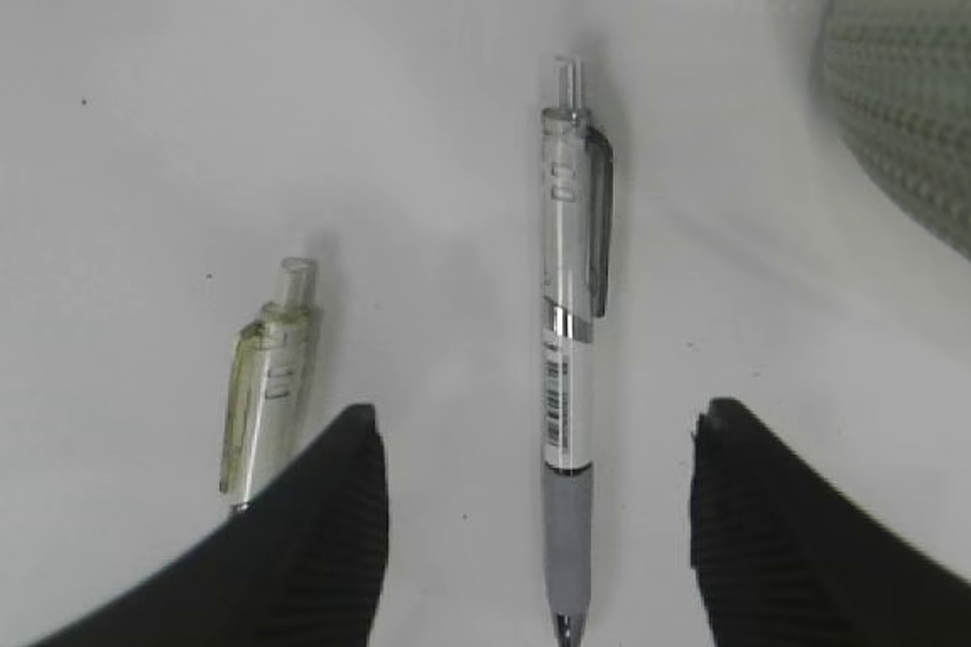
narrower than 2.3 cm, the grey grip at (568, 539)? Yes or no? Answer: Yes
Say the depth of the olive-green pen at (267, 387). Answer: About 18.4 cm
What's the depth of the grey grip at (568, 539) in this frame? Answer: About 20.0 cm
